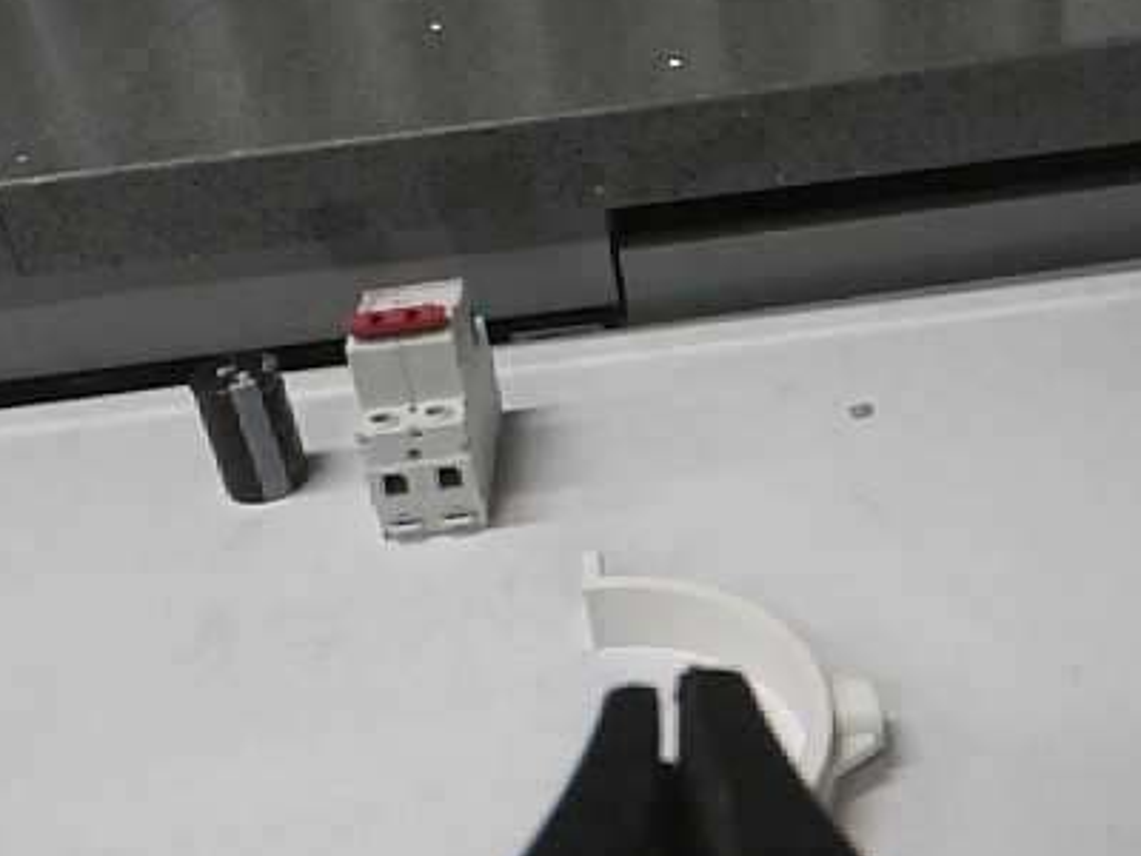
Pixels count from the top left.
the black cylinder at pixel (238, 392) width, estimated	0.028 metres
